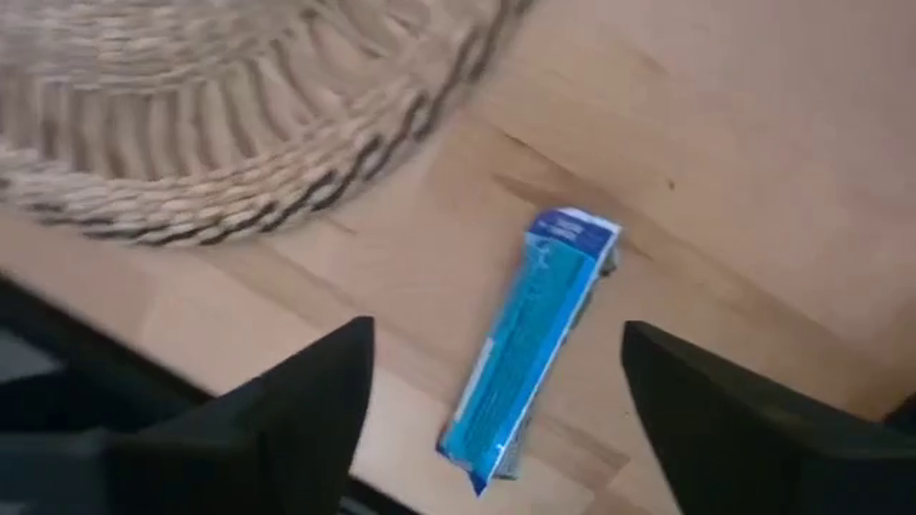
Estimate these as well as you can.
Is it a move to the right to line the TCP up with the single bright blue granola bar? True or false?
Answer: True
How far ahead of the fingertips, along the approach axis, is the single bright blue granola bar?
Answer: 5.2 centimetres
